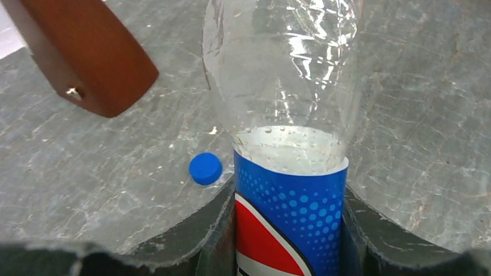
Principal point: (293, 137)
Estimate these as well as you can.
Using camera axes x forward, y left, z up, what displacement in centimetres would take the gripper's fingertips to the bottle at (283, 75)?
(-6.5, 0.0, 3.4)

Give the position of the blue wrap label in the camera frame (x forward, y left, z up), in centimetres.
(8.3, 0.1, -1.6)

